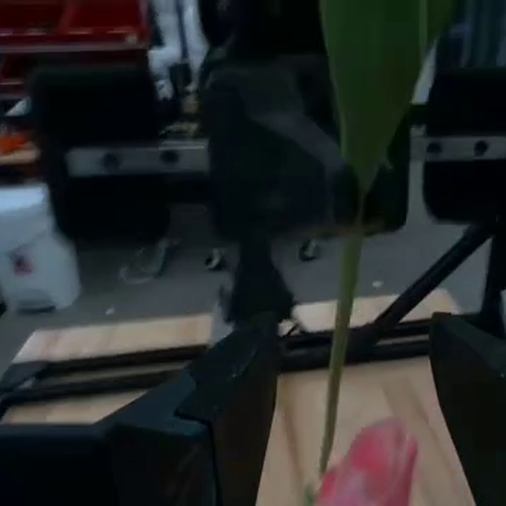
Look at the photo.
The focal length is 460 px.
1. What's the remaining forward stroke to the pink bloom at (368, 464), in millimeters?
~34 mm
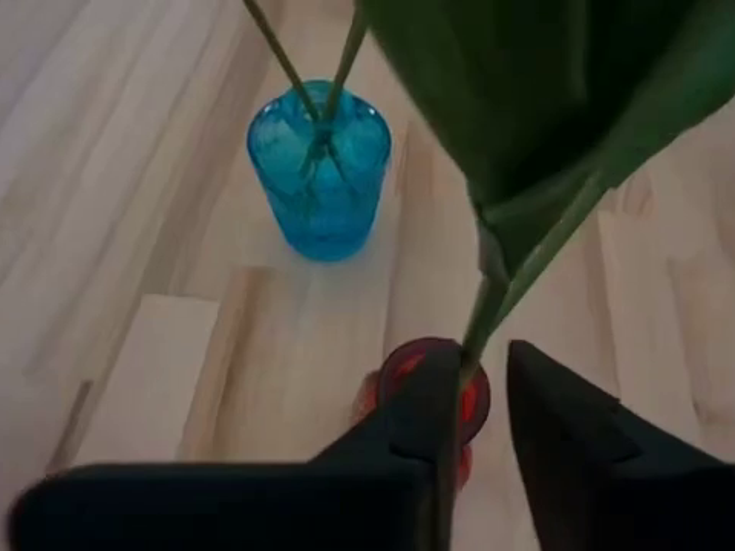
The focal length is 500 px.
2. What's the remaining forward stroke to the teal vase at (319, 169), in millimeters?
~150 mm
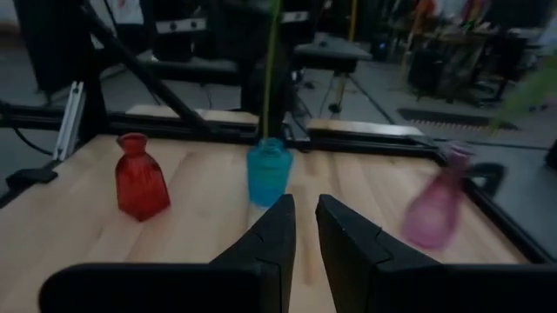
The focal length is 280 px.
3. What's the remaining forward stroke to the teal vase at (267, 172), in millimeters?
~269 mm
